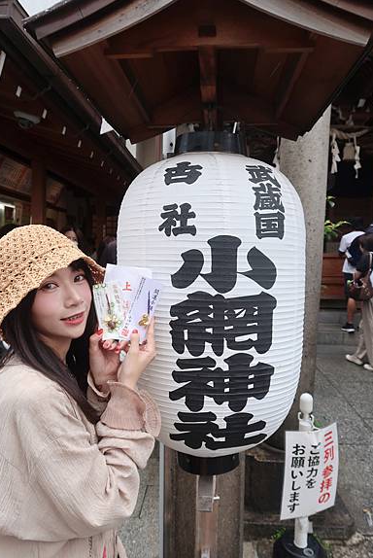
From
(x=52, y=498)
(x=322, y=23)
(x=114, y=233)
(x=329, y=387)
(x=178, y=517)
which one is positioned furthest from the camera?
(x=114, y=233)

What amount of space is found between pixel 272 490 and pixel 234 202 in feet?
9.60

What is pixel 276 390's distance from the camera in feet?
5.79

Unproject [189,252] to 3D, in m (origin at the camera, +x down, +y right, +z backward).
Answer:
(-0.11, 0.01, -1.62)

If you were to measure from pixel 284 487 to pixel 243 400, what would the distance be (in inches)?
52.3

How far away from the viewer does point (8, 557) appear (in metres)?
1.27

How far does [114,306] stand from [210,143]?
3.10 ft

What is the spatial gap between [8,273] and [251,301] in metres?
0.94

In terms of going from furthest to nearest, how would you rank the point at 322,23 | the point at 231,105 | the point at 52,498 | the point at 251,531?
the point at 251,531, the point at 231,105, the point at 322,23, the point at 52,498

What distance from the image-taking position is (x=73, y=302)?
1436 millimetres

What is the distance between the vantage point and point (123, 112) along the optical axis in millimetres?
2171

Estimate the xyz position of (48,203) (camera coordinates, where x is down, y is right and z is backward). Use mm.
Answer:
(-1525, -2804, -7865)

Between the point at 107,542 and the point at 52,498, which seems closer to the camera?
the point at 52,498

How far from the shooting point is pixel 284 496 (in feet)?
8.59

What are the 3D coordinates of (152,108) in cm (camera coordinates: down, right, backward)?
(-99, -20, -226)

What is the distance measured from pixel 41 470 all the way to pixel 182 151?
149cm

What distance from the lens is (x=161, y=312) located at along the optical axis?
167cm

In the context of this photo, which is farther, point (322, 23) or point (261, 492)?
point (261, 492)

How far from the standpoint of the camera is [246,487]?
141 inches

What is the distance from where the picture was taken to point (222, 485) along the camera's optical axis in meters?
2.77

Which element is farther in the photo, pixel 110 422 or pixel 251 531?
pixel 251 531

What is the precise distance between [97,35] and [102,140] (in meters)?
4.83

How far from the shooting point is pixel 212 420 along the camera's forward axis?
1.69m
